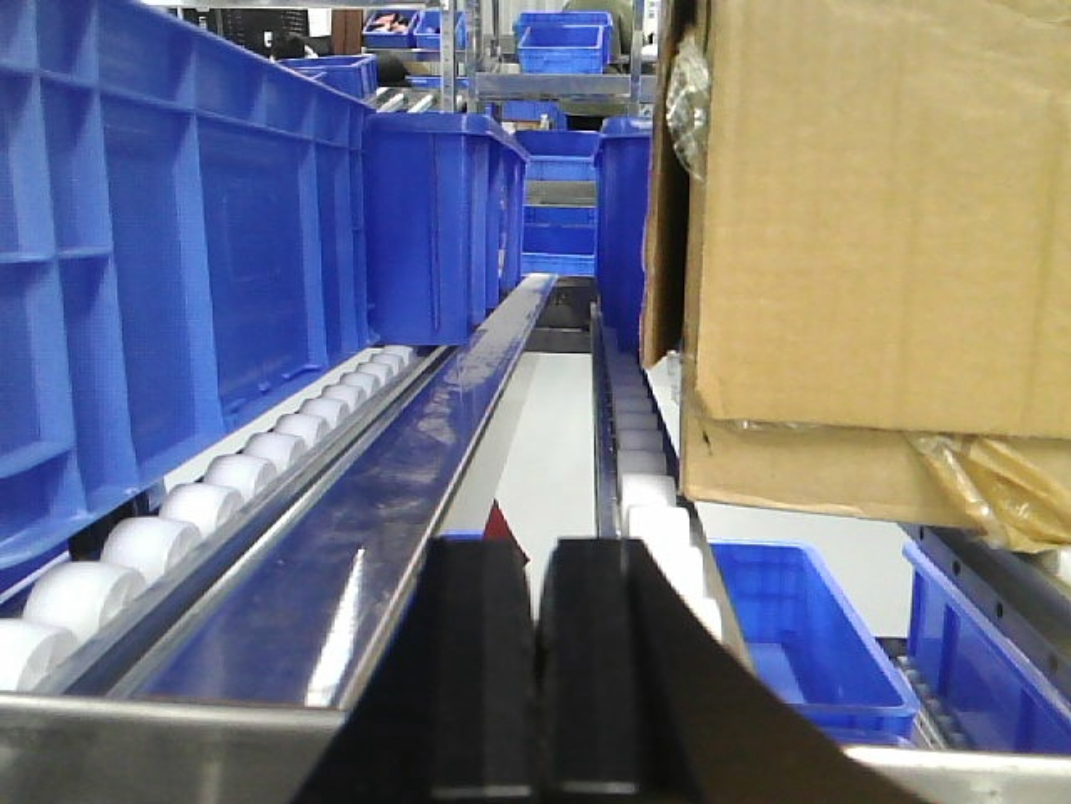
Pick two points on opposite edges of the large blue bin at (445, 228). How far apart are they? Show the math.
True size ~ 16.5 cm
Edges: (445, 114), (445, 342)
Size in the image = 342 - 114 = 228 px
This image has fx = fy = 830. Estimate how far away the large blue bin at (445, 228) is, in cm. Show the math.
Distance from the camera = focal length * true size / size in the image = 830 * 16.5 / 228 = 60.1 cm
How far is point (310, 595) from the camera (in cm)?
25.9
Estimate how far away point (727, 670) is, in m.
0.08
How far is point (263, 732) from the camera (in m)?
0.19
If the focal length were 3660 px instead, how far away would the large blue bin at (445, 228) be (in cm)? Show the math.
Distance from the camera = focal length * true size / size in the image = 3660 * 16.5 / 228 = 264.9 cm
